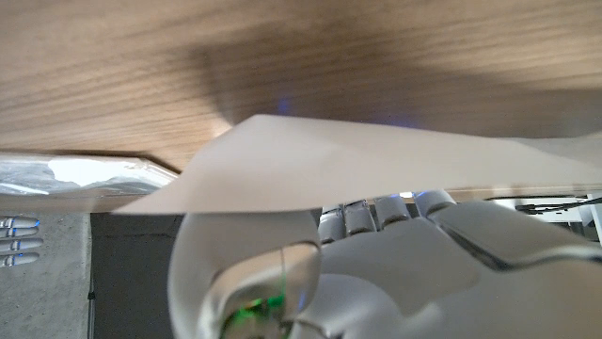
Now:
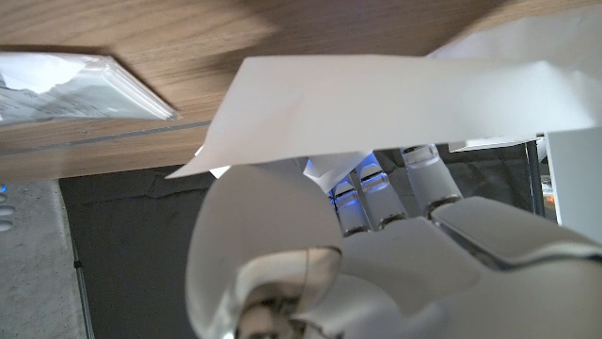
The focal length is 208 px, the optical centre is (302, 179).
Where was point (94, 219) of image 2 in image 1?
[114, 252]
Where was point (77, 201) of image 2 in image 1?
[103, 232]
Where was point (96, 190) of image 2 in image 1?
[121, 224]
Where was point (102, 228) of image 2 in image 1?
[119, 261]
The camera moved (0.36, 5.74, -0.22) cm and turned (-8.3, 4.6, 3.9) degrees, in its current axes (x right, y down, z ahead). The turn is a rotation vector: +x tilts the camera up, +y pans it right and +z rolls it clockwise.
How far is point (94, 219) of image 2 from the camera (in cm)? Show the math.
Same point in image 1: (114, 252)
Lens distortion: small, but non-square pixels can throw off triangulation
Estimated depth ≈ 79.2 cm
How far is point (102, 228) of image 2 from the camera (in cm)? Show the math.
Same point in image 1: (119, 261)
Lens distortion: small, but non-square pixels can throw off triangulation
Estimated depth ≈ 79.1 cm
